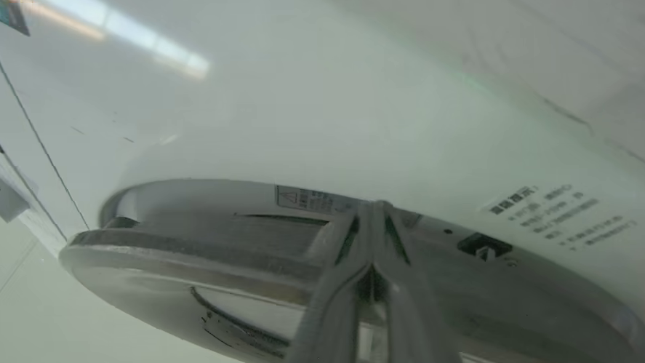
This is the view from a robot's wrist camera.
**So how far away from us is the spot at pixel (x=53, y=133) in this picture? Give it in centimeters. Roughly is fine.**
20

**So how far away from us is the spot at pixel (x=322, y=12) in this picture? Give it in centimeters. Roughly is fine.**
10

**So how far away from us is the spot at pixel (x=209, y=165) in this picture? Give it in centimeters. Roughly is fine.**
17

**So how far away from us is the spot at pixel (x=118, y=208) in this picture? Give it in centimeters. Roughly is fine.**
25

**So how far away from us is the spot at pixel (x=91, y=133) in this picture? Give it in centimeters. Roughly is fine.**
19

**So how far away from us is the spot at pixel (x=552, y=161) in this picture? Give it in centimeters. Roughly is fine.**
11

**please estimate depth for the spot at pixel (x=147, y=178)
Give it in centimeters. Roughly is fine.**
20

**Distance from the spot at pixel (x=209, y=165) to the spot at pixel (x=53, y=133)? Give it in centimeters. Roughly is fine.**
9

